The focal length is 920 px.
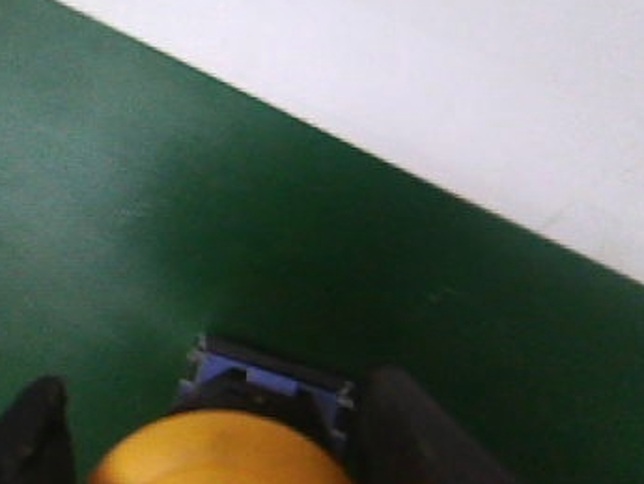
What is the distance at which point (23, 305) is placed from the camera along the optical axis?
6.77 inches

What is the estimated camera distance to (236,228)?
0.570ft

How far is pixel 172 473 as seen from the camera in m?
0.097

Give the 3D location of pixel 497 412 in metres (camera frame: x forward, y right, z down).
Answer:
(0.179, 0.032, 0.031)

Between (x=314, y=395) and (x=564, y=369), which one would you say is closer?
(x=314, y=395)

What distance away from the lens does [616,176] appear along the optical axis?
0.252 m

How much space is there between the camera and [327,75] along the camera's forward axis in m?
0.245

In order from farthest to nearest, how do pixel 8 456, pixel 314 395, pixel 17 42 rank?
pixel 17 42, pixel 314 395, pixel 8 456

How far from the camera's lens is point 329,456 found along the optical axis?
0.353 feet

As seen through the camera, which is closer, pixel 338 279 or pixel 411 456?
pixel 411 456

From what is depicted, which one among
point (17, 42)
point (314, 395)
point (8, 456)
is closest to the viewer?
point (8, 456)

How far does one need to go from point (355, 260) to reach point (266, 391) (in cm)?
6.0

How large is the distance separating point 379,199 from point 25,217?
68 mm

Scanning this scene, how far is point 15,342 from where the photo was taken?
172 mm

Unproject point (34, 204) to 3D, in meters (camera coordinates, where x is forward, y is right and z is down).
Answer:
(0.171, -0.055, -0.007)

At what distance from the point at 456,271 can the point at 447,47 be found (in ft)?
0.300

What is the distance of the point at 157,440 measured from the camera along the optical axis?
0.329 feet

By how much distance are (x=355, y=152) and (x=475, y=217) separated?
0.025 meters

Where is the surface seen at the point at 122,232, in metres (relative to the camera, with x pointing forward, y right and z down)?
(0.172, -0.038, -0.002)

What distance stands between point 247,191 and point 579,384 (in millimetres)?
71

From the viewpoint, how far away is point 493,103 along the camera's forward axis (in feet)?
0.816

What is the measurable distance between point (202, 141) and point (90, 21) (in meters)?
0.031

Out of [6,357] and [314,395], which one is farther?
[6,357]
